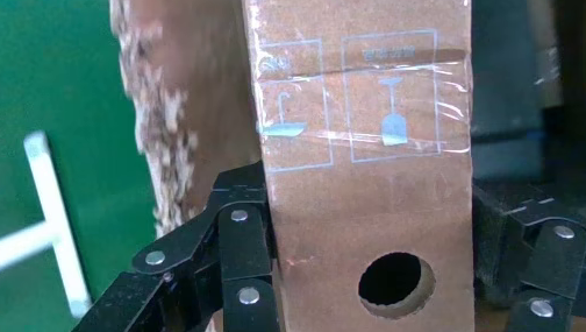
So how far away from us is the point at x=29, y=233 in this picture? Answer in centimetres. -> 65.8 cm
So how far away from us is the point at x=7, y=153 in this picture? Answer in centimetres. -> 63.5 cm
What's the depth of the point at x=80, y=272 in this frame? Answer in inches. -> 25.9 in
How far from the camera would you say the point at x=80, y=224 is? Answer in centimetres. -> 63.8 cm
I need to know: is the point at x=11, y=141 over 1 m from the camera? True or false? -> False
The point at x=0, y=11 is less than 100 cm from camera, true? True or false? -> True
